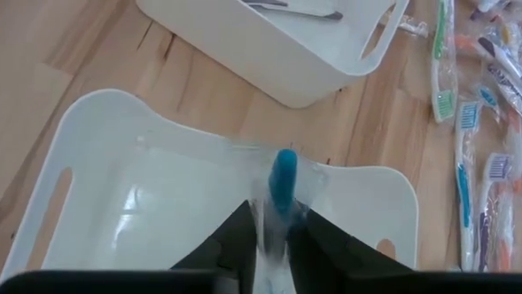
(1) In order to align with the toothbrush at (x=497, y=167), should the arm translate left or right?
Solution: Hmm, right.
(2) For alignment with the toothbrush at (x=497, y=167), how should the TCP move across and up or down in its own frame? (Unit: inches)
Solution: Move 9.5 in right and 1.9 in down.
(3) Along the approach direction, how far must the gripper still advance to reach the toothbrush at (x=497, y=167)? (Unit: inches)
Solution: 6.7 in along the approach axis.
